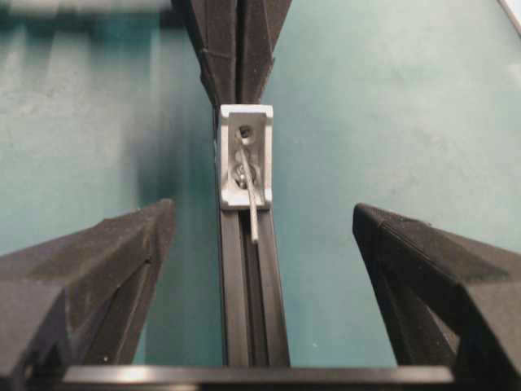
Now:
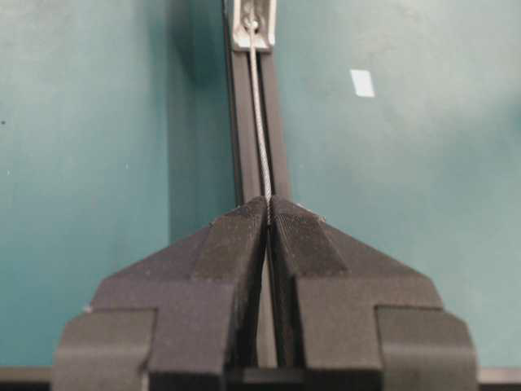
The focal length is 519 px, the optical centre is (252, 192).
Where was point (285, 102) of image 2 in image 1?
[291, 257]
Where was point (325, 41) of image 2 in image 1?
[337, 178]
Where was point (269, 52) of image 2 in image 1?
[266, 209]
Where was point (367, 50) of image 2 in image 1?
[388, 186]
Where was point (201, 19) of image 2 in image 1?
[193, 159]
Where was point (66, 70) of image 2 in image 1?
[31, 229]
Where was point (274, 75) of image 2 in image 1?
[272, 238]
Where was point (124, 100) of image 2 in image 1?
hidden
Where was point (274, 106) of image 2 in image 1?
[272, 281]
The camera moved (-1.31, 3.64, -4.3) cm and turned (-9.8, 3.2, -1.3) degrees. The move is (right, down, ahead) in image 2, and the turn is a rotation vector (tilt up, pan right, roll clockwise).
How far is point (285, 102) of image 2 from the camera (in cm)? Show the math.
In image 1: (291, 257)
Lens distortion: small
With the camera's turn undone = (291, 257) rotated by (9.8, -3.2, 1.3) degrees = (261, 168)
Disparity in y = 168 - 102 = 66 px
Pixels from centre = 168 - 192 = -24 px
Depth = (focal length × move down - pixels from centre × move ahead) / disparity = (519 × 3.64 - (-24) × (-4.3)) / 66 = (1889.16 - 103.2) / 66 = 1785.96 / 66 = 27.1 cm
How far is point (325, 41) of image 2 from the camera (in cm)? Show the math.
In image 1: (337, 178)
Lens distortion: small
With the camera's turn undone = (337, 178) rotated by (9.8, -3.2, 1.3) degrees = (310, 90)
Disparity in y = 90 - 41 = 49 px
Pixels from centre = 90 - 192 = -102 px
Depth = (focal length × move down - pixels from centre × move ahead) / disparity = (519 × 3.64 - (-102) × (-4.3)) / 49 = (1889.16 - 438.6) / 49 = 1450.56 / 49 = 29.6 cm
